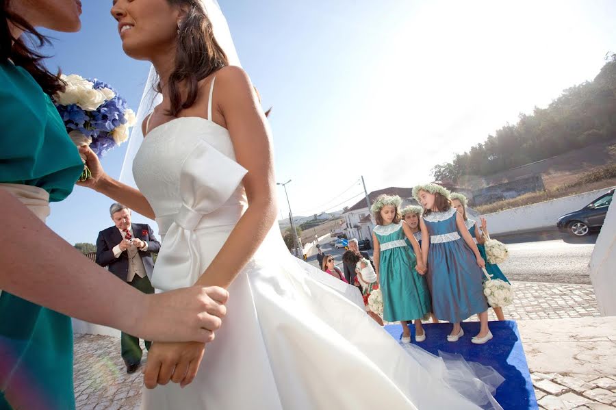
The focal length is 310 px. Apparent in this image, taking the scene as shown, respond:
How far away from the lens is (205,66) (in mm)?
1222

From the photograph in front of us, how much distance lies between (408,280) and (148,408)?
430 centimetres

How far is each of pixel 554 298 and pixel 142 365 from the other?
8.44m

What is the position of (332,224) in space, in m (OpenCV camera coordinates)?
(5.43, 4.44, 69.88)

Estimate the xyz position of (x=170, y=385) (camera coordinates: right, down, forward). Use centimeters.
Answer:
(-41, 53, 92)

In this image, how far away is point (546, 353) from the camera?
326cm

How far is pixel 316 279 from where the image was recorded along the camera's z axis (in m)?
1.36

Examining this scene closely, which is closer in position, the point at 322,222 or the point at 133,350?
the point at 133,350

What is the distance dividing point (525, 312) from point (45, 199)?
7784mm

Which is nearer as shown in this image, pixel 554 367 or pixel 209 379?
pixel 209 379

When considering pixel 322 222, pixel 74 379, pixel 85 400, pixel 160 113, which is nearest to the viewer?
pixel 160 113

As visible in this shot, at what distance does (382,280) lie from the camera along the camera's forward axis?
16.3 ft

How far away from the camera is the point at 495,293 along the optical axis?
4.09m

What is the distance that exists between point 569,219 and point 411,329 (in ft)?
45.9

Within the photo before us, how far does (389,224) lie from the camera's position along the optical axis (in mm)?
5234

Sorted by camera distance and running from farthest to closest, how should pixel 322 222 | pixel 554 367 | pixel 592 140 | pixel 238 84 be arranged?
pixel 322 222 > pixel 592 140 > pixel 554 367 > pixel 238 84

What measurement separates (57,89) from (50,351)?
0.92m

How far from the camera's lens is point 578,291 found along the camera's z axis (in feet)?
23.4

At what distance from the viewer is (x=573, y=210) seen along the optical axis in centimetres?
1961

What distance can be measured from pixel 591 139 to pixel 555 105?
27.1 ft

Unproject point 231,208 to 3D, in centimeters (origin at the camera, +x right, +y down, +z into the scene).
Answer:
(-27, 1, 111)

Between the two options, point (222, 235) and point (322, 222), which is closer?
point (222, 235)

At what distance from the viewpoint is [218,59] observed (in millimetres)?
1302
